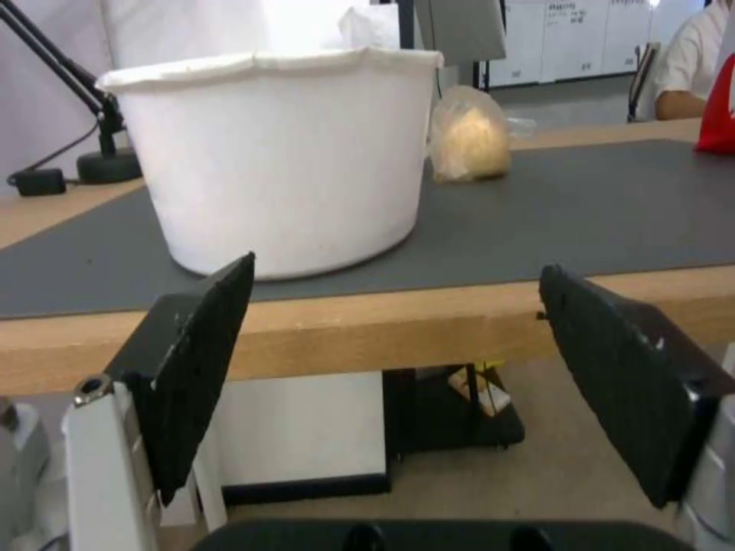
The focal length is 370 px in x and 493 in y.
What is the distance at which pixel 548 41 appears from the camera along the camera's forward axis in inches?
106.62

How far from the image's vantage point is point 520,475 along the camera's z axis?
1.099 meters

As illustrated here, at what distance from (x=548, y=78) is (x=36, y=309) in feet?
10.480

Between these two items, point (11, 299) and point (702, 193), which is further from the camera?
point (702, 193)

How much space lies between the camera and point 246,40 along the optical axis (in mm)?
762

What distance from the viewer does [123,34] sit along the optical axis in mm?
759

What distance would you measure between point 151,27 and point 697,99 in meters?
2.200

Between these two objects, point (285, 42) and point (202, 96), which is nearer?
point (202, 96)

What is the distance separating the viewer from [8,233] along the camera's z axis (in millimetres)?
355

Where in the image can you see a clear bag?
[468, 142]

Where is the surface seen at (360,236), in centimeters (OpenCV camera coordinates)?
(-0.4, -1.9, 22.9)

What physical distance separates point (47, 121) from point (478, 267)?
93.5 centimetres

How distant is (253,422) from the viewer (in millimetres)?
1040

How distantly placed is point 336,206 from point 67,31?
2.680ft

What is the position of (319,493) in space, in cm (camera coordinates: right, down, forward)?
(-13.9, 48.4, 109.7)

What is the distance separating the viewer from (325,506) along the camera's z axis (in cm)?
108.0

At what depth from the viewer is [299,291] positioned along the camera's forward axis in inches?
8.62

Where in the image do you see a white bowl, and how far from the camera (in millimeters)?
(276, 153), 193 millimeters

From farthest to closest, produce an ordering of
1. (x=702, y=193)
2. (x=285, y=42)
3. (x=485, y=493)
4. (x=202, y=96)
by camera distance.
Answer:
(x=485, y=493) > (x=285, y=42) > (x=702, y=193) > (x=202, y=96)
